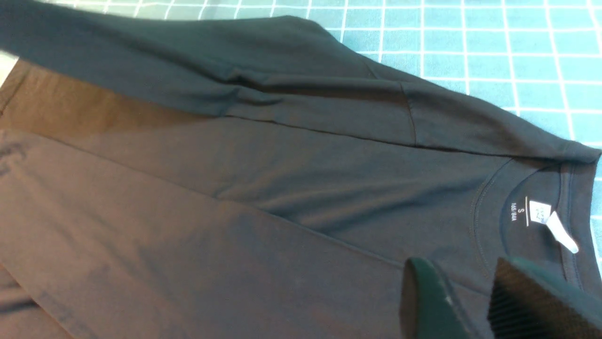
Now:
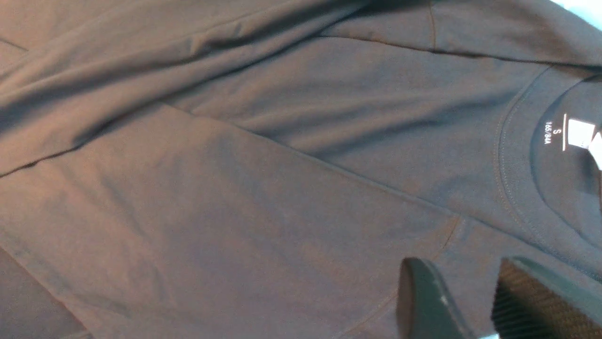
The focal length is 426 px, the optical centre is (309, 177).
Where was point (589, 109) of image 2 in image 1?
[545, 193]
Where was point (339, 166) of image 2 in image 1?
[342, 240]
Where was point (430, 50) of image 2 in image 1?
[411, 145]
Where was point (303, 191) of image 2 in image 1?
[311, 262]
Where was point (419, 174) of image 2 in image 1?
[409, 246]
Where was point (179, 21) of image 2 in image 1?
[208, 124]
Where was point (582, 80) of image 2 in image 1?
[538, 170]
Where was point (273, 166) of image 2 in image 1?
[286, 240]
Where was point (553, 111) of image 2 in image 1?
[516, 194]
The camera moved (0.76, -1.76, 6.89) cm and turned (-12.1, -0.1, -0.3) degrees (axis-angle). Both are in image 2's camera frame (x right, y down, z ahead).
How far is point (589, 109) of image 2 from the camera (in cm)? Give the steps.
Match in image 1: (545, 193)
Lens distortion: small
Without the rotation = (545, 193) rotated by (12.1, 0.1, 0.3) degrees = (549, 104)
Disparity in x = 549 - 589 = -40 px
Pixels from centre = 549 - 309 = 240 px
Depth = (focal length * move right - pixels from centre * move ahead) / disparity = (426 * 0.76 - 240 * 6.89) / (-40) = (323.76 - 1653.6) / (-40) = -1329.84 / (-40) = 33.2 cm
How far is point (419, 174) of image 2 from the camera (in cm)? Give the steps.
Match in image 1: (409, 246)
Lens distortion: small
Without the rotation = (409, 246) rotated by (12.1, 0.1, 0.3) degrees = (408, 156)
Disparity in y = 156 - 174 = -18 px
Pixels from centre = 156 - 177 = -21 px
Depth = (focal length * move down - pixels from centre * move ahead) / disparity = (426 * (-1.76) - (-21) * 6.89) / (-18) = (-749.76 - (-144.69)) / (-18) = -605.07 / (-18) = 33.6 cm
